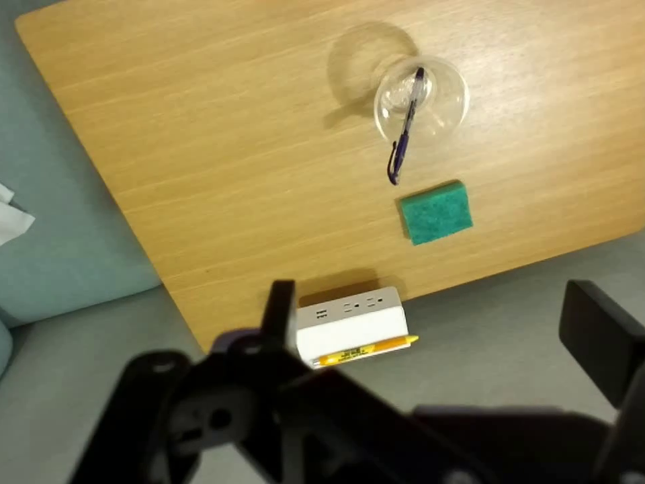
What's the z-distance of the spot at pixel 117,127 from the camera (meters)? 0.540
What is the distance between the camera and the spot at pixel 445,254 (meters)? 0.670
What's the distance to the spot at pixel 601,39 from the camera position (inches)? 21.1
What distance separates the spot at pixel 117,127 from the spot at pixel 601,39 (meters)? 0.538
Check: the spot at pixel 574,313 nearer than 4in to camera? No.
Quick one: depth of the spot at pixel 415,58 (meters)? 0.528
